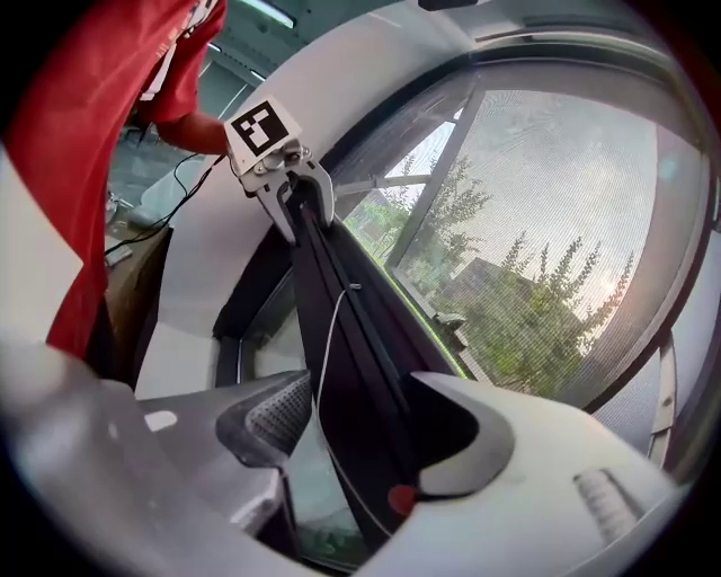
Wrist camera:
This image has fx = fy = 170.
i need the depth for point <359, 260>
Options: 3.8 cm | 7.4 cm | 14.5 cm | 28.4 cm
14.5 cm
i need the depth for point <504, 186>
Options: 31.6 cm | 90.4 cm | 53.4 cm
31.6 cm
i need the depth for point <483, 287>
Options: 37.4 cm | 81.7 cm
37.4 cm
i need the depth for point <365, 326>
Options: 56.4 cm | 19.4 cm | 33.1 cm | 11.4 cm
11.4 cm
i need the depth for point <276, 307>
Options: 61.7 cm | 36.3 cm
61.7 cm
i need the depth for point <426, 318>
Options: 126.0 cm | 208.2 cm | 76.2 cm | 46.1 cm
46.1 cm
